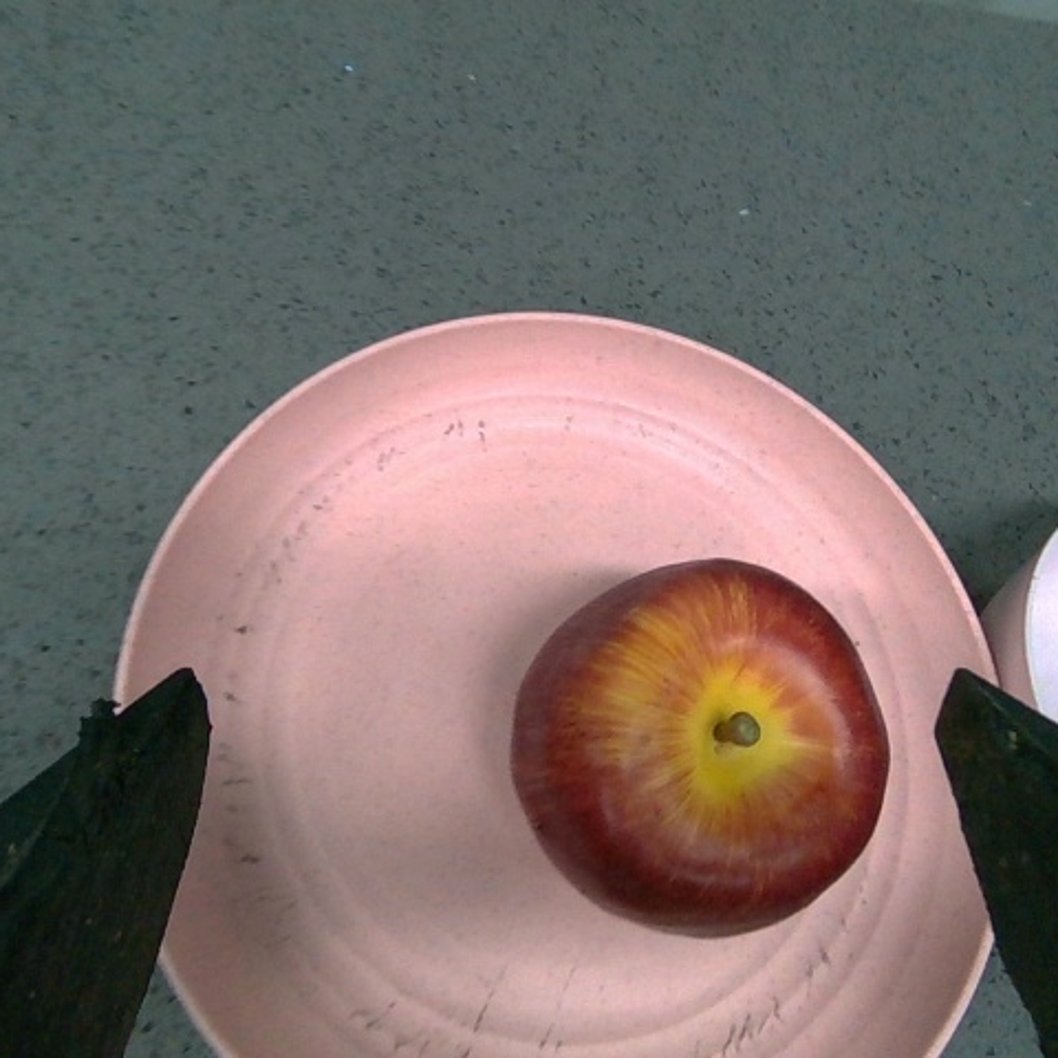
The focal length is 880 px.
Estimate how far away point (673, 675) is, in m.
0.171
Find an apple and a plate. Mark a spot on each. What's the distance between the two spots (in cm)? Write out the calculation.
Apple: pixel (702, 754), depth ≈ 16.8 cm
Plate: pixel (364, 571), depth ≈ 24.3 cm
Offset in the image plane ≈ 8.1 cm
Depth offset = 24.3 − 16.8 = 7.5 cm
Total distance = √(offset in the image plane² + depth offset²) = √(8.1² + 7.5²) = 11.0 cm
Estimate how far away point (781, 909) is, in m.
0.168
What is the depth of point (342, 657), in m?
0.235
